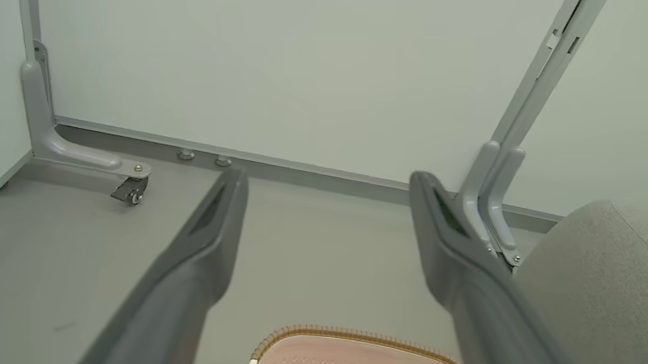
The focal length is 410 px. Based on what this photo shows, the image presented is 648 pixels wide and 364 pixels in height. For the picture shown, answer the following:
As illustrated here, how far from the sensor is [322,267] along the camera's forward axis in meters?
0.81

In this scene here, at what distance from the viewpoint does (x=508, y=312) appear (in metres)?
0.07

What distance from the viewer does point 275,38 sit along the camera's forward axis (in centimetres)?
76.4

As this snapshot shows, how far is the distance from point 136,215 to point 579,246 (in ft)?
2.56

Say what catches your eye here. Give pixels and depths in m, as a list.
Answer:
- basket (357, 348): 0.524 m

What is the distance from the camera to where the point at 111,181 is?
793mm

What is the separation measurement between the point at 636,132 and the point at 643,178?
0.15 m

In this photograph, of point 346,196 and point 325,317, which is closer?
point 325,317

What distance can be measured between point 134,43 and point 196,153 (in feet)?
1.03

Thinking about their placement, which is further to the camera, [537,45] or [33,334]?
[537,45]

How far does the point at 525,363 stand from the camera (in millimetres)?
61

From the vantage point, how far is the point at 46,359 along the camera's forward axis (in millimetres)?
543

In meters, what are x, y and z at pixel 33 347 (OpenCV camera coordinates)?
(-0.403, 0.230, 0.550)

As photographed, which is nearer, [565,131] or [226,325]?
[226,325]

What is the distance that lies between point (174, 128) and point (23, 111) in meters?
0.28

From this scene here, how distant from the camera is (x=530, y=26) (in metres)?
0.78

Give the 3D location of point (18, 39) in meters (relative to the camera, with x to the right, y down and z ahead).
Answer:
(-0.491, -0.230, 0.613)

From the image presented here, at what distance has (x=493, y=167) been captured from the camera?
3.136 ft
